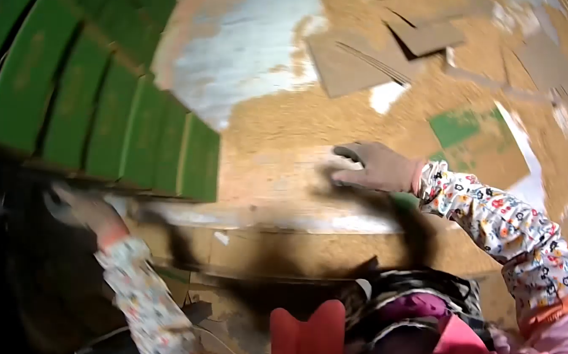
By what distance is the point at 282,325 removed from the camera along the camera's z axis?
0.994 feet

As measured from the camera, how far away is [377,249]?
622 millimetres

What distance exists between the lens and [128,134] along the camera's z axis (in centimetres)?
38.7

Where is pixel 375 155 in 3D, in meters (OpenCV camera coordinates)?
(0.125, -0.031, 0.340)

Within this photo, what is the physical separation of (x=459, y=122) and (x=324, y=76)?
1.317 ft

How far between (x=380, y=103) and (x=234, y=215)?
1.601 feet

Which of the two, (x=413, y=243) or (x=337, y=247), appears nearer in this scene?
(x=413, y=243)

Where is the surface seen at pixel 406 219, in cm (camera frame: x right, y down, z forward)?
(29.8, 10.6, 58.1)

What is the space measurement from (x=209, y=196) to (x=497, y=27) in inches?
42.01

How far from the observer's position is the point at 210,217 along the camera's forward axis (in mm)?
700

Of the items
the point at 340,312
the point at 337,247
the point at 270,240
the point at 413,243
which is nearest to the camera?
the point at 340,312

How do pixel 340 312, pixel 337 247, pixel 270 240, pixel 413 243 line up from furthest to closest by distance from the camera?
pixel 270 240 > pixel 337 247 > pixel 413 243 > pixel 340 312

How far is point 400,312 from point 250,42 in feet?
2.830

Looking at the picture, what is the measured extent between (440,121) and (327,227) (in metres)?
0.411

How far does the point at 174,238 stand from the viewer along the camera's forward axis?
33.49 inches

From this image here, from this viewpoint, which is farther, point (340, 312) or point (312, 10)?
point (312, 10)

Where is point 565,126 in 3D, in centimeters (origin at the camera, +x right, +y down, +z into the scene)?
(97.0, -19.3, 49.2)

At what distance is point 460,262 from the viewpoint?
549mm

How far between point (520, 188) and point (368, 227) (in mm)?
467

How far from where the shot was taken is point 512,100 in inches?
21.62

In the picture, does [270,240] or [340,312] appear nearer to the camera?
[340,312]

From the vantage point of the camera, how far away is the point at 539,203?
1.562 feet

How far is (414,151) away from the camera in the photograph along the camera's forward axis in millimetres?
591
